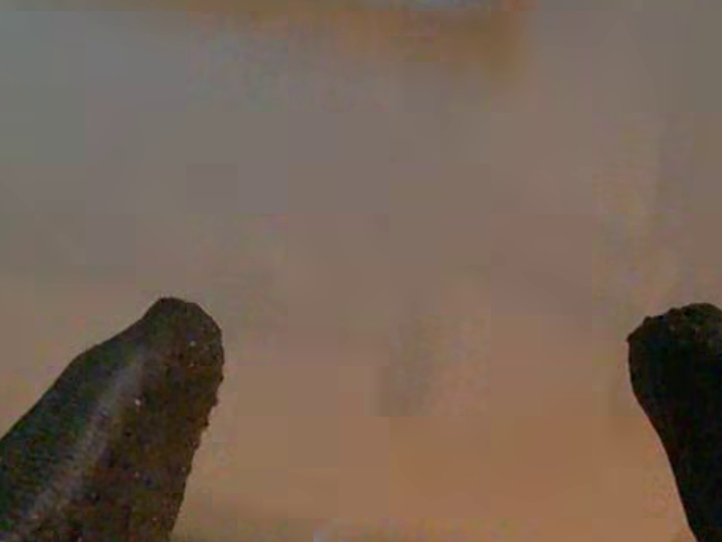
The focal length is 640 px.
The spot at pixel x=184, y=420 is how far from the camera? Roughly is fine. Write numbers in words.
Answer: nine centimetres
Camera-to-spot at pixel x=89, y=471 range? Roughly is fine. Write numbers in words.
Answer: six centimetres
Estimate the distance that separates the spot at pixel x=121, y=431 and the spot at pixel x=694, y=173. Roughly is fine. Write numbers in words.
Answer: twenty centimetres
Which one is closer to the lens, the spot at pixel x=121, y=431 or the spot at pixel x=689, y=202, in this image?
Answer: the spot at pixel x=121, y=431
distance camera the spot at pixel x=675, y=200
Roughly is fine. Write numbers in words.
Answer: twenty-two centimetres
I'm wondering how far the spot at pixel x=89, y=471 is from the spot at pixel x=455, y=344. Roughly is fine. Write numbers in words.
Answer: twenty-seven centimetres
